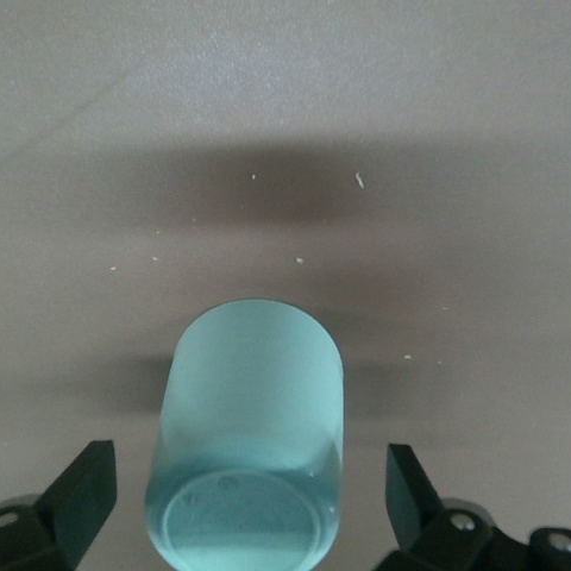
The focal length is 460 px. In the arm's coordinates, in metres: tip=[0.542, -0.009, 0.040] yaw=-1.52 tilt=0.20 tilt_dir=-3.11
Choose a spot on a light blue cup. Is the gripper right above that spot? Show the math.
Light blue cup: at (244, 493)
Going straight down, the gripper lands at: (255, 454)
Gap right in the image ≈ 0.000 m
Gap up in the image ≈ 0.017 m (as if seen from straight overhead; perspective puts the point's pixel below the landing spot)
Image right, in the arm's axes = (cos(yaw), sin(yaw)) = (cos(-1.52), sin(-1.52)) = (0.051, -0.999)
Image up, in the arm's axes = (-sin(yaw), cos(yaw)) = (0.999, 0.051)
Move = gap right × image right + gap up × image up = 0.000 × (0.051, -0.999) + 0.017 × (0.999, 0.051) = (0.017, 0.001) m
Target = tip + move = (0.542, -0.009) + (0.017, 0.001) = (0.559, -0.008) m
Length of the move = √(0.017² + 0.001²) = 0.017 m
Lined up (within 0.02 m)? 0.017 < 0.02, so yes
